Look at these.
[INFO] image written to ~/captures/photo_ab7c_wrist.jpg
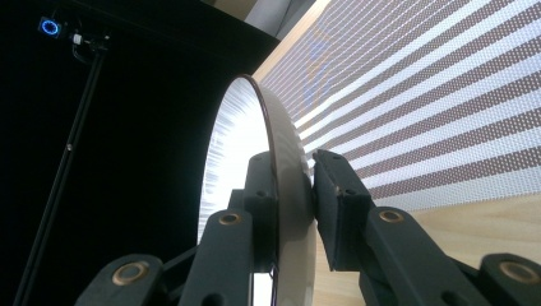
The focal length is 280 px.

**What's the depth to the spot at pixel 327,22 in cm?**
39.2 centimeters

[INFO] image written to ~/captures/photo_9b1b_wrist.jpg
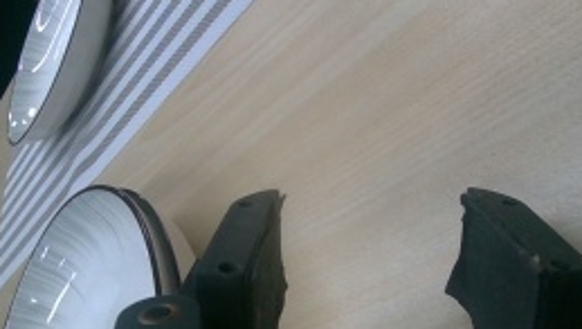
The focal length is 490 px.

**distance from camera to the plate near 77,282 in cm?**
25.6 centimeters

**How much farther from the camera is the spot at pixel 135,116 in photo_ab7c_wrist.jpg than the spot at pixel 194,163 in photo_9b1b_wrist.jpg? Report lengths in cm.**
113.3 centimeters

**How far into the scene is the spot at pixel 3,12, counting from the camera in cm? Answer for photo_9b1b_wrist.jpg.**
153.7 centimeters

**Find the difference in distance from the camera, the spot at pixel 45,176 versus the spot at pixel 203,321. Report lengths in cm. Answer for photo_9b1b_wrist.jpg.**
37.2 centimeters

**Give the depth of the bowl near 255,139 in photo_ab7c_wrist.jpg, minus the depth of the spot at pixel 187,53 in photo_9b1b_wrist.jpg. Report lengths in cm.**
-7.8 centimeters

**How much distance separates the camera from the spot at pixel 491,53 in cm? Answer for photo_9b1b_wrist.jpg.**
13.1 centimeters

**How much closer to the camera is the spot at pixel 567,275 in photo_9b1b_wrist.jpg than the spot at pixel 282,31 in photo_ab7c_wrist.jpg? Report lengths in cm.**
204.4 centimeters

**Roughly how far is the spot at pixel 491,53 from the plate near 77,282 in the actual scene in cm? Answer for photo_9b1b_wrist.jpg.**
22.5 centimeters

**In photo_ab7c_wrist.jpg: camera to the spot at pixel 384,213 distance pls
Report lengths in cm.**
7.0 centimeters

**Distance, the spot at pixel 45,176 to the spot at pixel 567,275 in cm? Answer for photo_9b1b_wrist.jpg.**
45.7 centimeters

